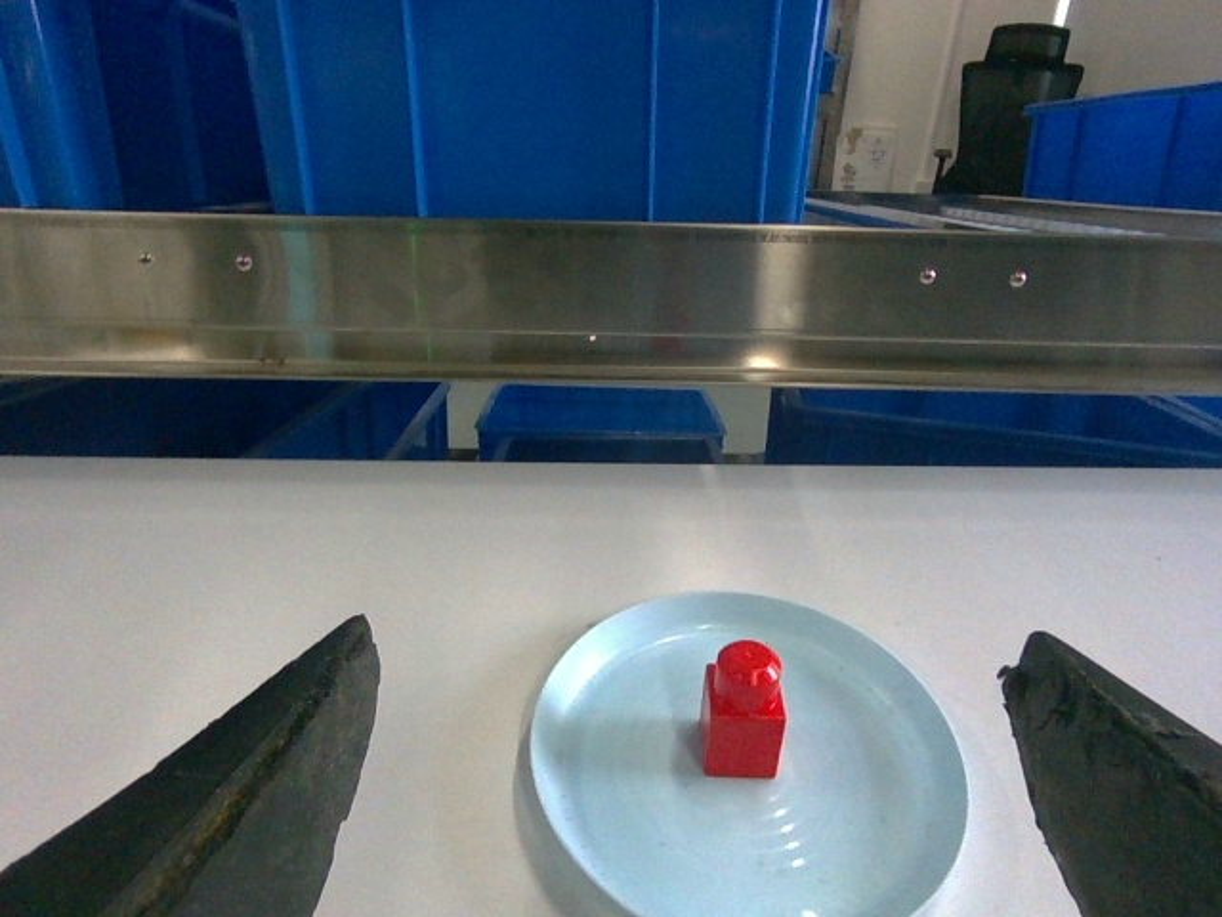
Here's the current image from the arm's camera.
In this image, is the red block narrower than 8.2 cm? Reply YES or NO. YES
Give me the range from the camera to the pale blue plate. About 32.8 cm
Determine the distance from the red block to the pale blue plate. About 6.4 cm
